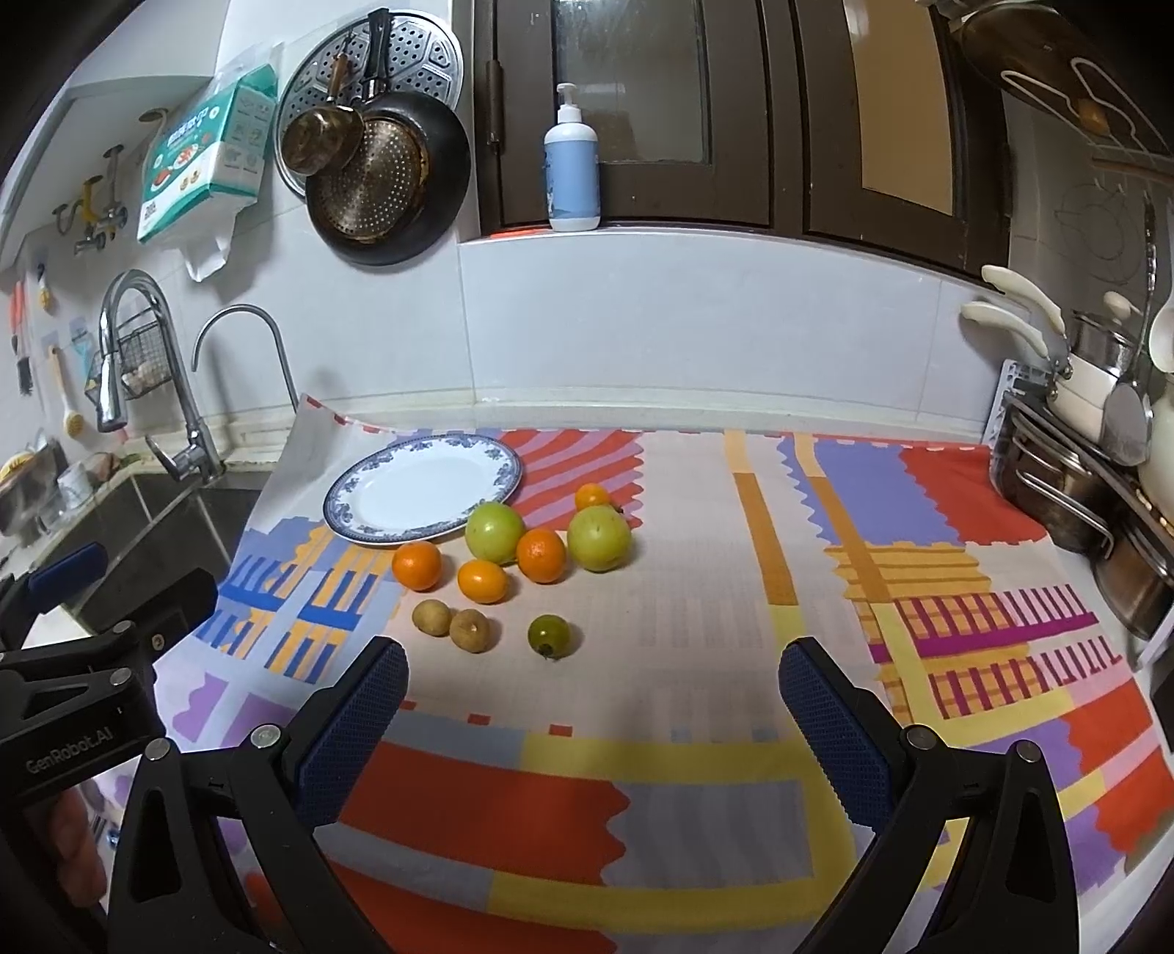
Query: How must the orange @ (540, 551) translate in the camera frame (left/right, up/down, forward/back) to arrive where the round plate @ (422, 488) is? Answer in meters. Positive means right and down and forward.
Result: (-0.145, -0.052, +0.134)
Query: Based on the photo, is the orange @ (540, 551) too wide to grip with fingers that open to 0.02 metres? (yes/no)
Result: yes
